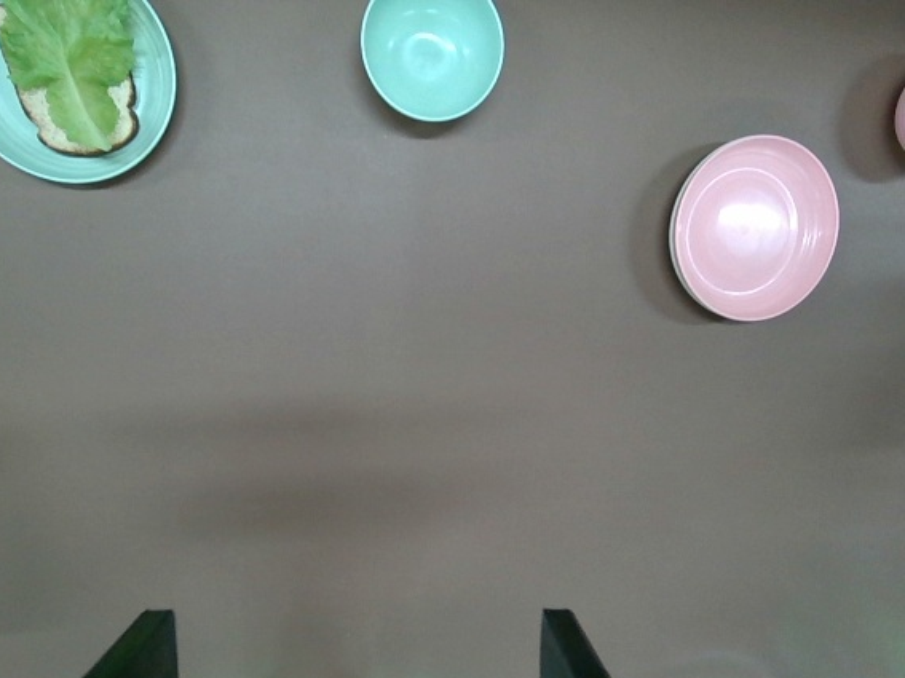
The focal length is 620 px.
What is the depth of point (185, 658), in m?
0.726
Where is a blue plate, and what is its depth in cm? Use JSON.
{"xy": [431, 51], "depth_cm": 60.8}
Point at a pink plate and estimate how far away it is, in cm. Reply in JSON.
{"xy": [754, 222], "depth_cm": 68.5}
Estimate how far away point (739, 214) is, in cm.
68.1
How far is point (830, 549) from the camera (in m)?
0.801
